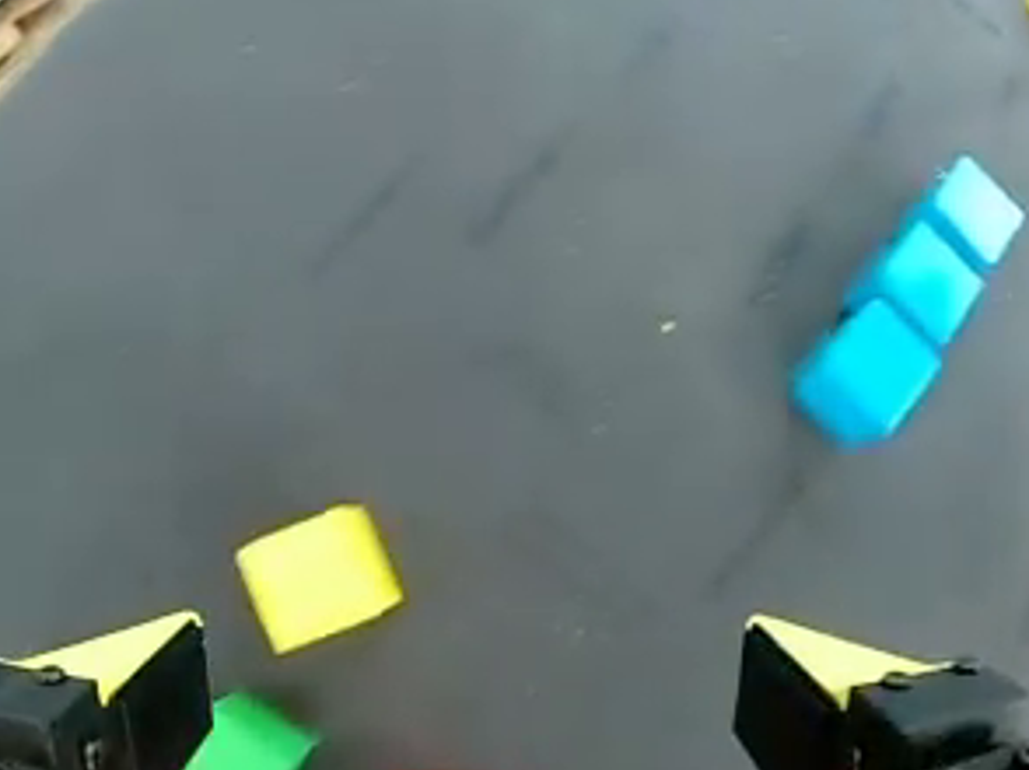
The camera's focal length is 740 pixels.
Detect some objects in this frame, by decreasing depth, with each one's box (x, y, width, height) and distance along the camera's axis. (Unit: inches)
- blue cube: [914, 154, 112, 122], 7.9 in
- blue cube: [847, 217, 137, 133], 7.8 in
- blue cube: [794, 298, 148, 150], 7.5 in
- yellow cube: [238, 504, 164, 150], 7.3 in

